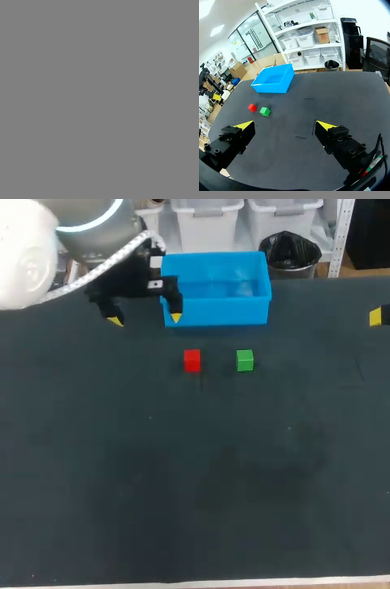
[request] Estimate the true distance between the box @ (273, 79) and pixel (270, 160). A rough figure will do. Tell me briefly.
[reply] Looks like 463 millimeters.
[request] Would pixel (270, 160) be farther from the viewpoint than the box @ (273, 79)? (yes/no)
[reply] No.
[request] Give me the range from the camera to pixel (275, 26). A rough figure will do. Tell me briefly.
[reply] Estimated at 2330 millimeters.
